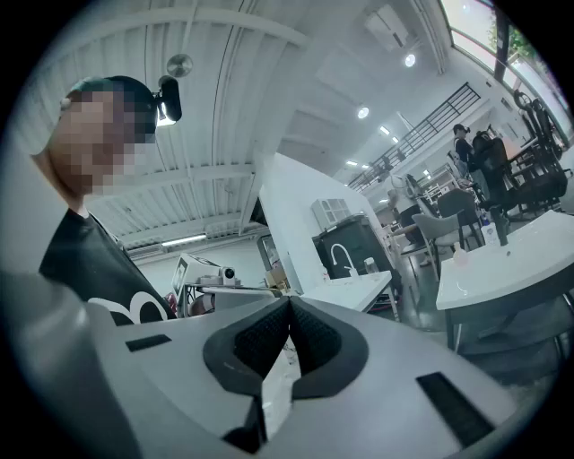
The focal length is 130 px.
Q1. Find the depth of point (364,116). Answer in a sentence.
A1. The camera is 419 centimeters from point (364,116).

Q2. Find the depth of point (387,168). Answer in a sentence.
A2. The camera is 486 centimeters from point (387,168).

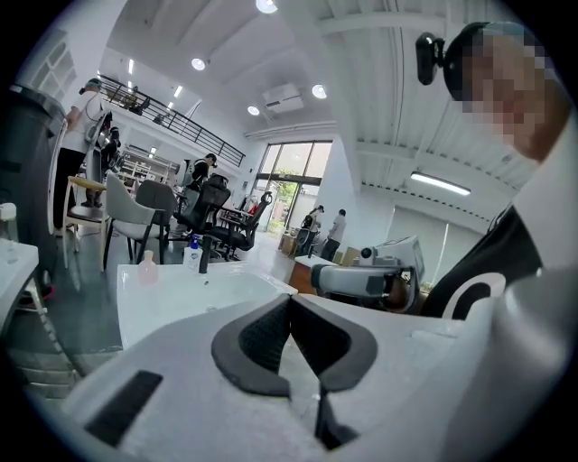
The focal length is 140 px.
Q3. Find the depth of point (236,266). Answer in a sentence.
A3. The camera is 76 centimeters from point (236,266).

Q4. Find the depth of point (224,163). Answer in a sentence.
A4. The camera is 576 centimeters from point (224,163).

